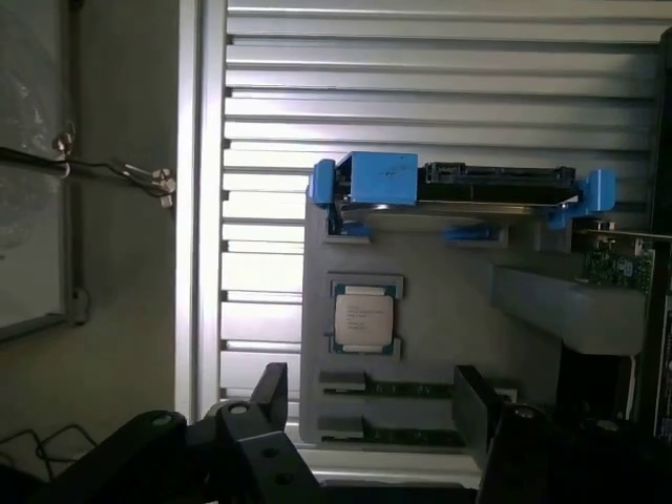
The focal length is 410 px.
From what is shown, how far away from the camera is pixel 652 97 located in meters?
0.310

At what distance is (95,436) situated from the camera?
1.188 metres

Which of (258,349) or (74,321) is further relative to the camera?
(74,321)

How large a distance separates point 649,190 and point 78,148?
49.98 inches

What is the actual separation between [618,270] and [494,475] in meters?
0.231

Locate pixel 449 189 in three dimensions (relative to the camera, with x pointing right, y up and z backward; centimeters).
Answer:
(4.6, 2.7, -16.6)

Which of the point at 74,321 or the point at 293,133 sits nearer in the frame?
the point at 293,133

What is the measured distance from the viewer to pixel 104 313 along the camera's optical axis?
116.0cm

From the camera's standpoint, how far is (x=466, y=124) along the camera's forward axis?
31.7 cm

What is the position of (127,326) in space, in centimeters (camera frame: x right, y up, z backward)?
(-58.5, -19.5, -115.9)

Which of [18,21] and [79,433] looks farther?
[79,433]

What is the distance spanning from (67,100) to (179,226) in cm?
100.0

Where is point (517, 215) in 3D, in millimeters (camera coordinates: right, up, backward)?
(79, 18, -179)

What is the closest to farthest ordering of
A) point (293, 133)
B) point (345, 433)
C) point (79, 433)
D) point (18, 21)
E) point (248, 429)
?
point (248, 429) → point (345, 433) → point (293, 133) → point (18, 21) → point (79, 433)

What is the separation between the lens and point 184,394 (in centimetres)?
33.1

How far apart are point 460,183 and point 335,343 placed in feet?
0.589

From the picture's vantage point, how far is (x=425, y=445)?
1.007ft

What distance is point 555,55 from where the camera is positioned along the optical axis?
12.23 inches

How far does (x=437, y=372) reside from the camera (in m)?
0.319

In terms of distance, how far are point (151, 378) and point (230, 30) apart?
1085 mm

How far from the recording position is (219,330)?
33.3cm

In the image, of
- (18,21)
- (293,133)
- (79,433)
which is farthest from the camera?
(79,433)

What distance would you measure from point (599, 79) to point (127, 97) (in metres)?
1.147
